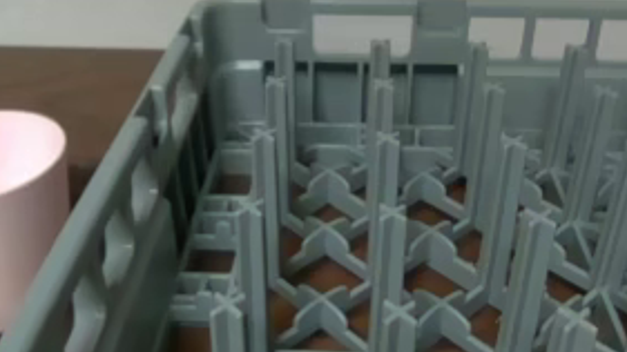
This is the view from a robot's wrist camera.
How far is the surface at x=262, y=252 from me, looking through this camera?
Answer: about 12.0 in
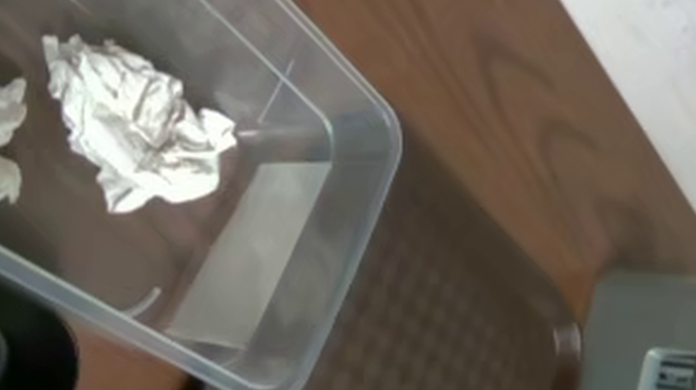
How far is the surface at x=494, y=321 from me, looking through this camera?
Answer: about 21.0 in
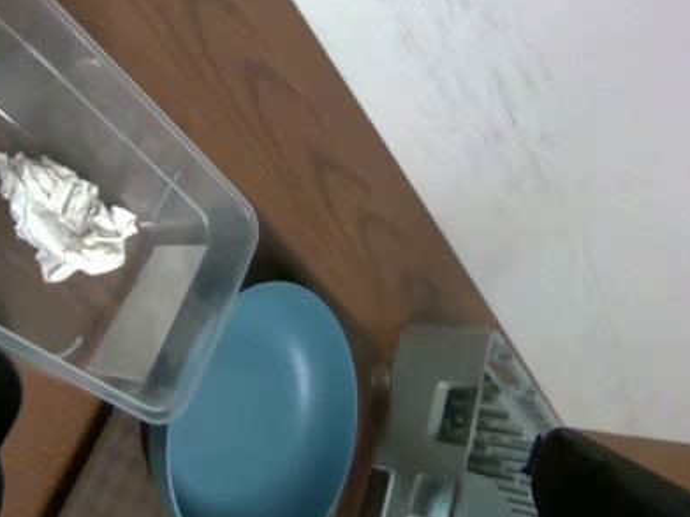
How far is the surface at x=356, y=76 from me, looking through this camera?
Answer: about 23.1 in
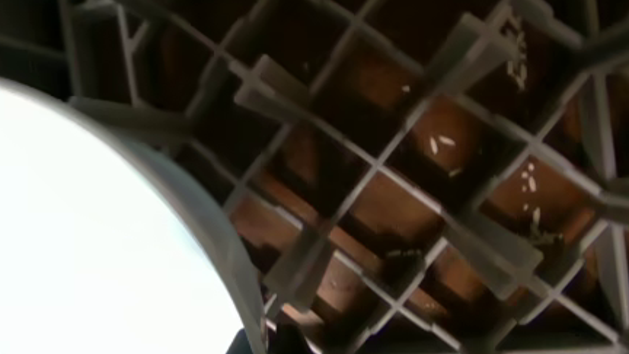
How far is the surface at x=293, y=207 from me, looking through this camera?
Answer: about 7.9 in
